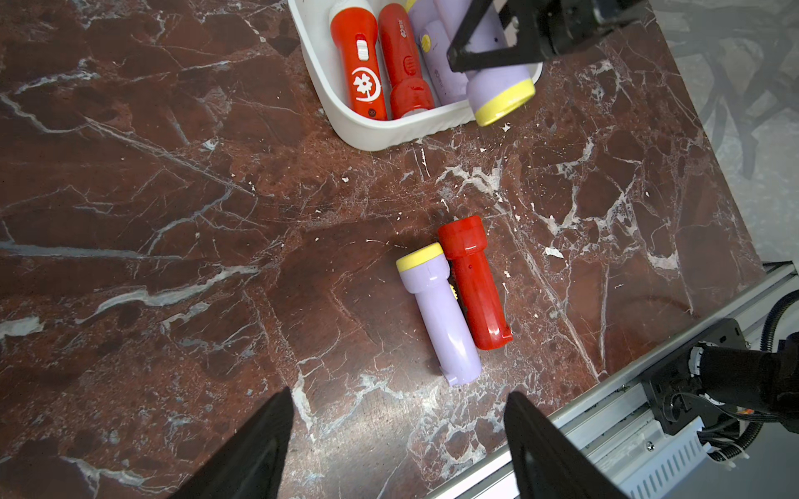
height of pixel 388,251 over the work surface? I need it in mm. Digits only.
0
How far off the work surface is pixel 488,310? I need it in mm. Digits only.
31
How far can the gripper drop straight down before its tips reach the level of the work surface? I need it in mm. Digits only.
171
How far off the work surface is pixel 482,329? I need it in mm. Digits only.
25
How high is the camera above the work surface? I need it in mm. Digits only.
270
